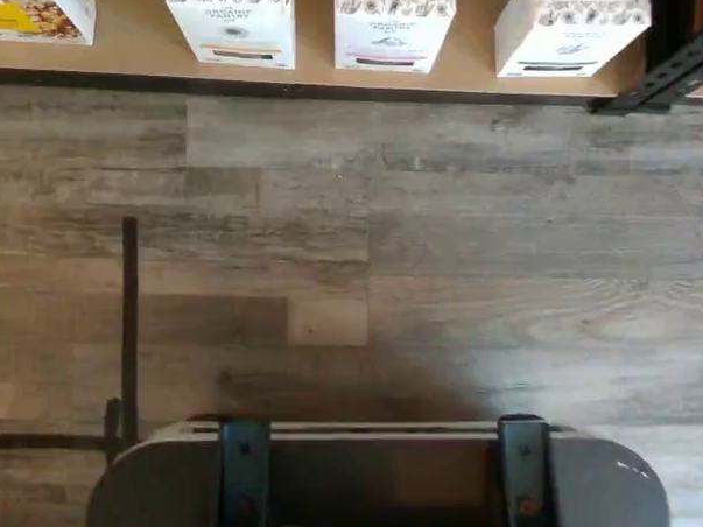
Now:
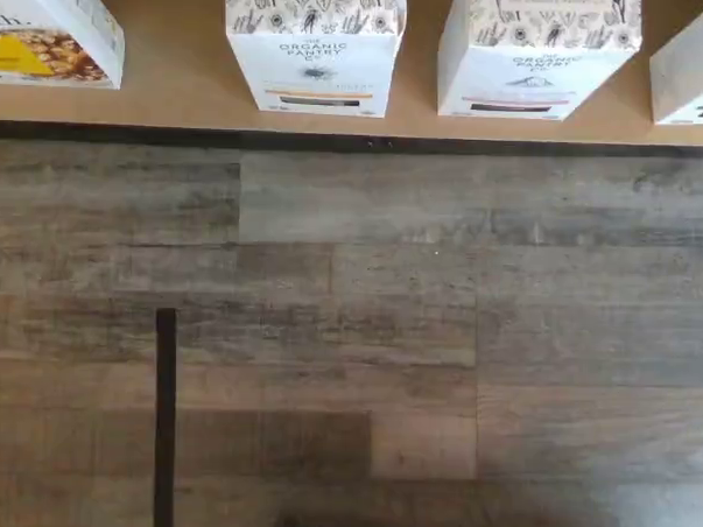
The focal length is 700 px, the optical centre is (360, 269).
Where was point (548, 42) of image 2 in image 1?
[390, 11]
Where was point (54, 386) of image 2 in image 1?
[43, 275]
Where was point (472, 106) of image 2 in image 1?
[357, 60]
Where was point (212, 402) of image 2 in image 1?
[166, 289]
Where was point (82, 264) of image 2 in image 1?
[63, 182]
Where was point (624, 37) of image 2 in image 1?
[441, 9]
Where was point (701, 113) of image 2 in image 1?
[523, 67]
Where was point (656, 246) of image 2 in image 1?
[506, 172]
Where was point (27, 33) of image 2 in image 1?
[24, 0]
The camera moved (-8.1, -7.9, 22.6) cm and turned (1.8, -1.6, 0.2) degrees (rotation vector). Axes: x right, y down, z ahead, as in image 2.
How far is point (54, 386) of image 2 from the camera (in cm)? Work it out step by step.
Same point in image 1: (43, 275)
Lens distortion: small
Without the rotation = (43, 275) rotated by (-1.8, 1.6, -0.2) degrees = (66, 298)
Disparity in y = 298 − 386 = -88 px
Pixels from centre = 298 − 269 = 29 px
Depth = (focal length × move down − pixels from centre × move ahead) / disparity = (700 × (-7.9) − 29 × 22.6) / (-88) = (-5530 − 655.4) / (-88) = -6185.4 / (-88) = 70.3 cm
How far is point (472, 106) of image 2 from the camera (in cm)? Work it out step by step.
Same point in image 1: (357, 60)
Lens distortion: small
Without the rotation = (357, 60) rotated by (-1.8, 1.6, -0.2) degrees = (376, 84)
Disparity in x = 376 − 472 = -96 px
Pixels from centre = 376 − 360 = 16 px
Depth = (focal length × move right − pixels from centre × move ahead) / disparity = (700 × (-8.1) − 16 × 22.6) / (-96) = (-5670 − 361.6) / (-96) = -6031.6 / (-96) = 62.8 cm
